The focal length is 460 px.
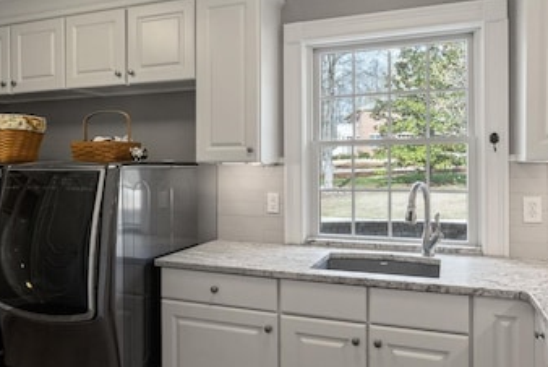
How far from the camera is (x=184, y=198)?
8.22ft

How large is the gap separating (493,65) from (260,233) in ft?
4.91

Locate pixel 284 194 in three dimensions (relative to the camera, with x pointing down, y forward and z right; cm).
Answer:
(6, 262, 6)

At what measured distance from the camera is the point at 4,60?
9.40 ft

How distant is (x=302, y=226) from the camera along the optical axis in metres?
2.62

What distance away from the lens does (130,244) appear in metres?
2.05

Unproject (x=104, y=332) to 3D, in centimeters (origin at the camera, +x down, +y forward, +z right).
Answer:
(64, 197, -73)

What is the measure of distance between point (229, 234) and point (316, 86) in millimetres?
1018

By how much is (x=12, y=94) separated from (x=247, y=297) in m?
2.14

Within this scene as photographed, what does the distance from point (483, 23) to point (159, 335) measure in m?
2.20

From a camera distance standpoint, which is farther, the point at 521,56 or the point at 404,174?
the point at 404,174

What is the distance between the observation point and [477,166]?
2412mm

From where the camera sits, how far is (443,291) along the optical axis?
1.76 meters

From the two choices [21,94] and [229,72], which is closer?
[229,72]

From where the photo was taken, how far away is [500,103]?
2.24 meters

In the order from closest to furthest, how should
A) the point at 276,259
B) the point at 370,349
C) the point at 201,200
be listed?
the point at 370,349 → the point at 276,259 → the point at 201,200

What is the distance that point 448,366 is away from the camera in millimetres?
1774

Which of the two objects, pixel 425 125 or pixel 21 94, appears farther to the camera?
pixel 21 94

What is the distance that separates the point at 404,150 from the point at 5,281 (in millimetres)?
2120

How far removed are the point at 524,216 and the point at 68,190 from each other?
6.97ft

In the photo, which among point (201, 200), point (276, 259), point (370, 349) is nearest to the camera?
point (370, 349)

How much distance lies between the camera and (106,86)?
2683 mm

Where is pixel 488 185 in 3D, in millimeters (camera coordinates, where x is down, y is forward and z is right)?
(10, 2287, 1049)
